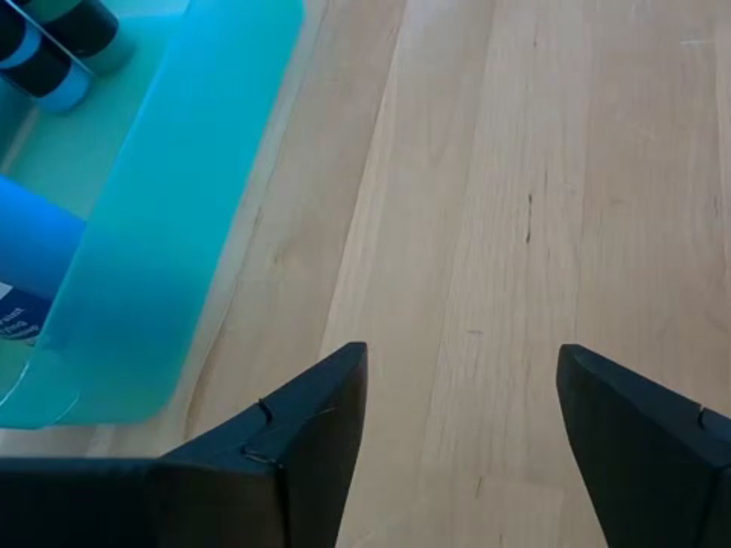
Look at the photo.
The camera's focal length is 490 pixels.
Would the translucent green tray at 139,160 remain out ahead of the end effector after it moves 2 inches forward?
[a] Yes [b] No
[a]
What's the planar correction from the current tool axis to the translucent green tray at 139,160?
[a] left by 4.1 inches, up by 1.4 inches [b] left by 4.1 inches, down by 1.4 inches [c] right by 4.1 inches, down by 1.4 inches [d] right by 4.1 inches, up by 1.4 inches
[a]
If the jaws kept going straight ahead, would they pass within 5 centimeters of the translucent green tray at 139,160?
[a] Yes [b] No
[b]
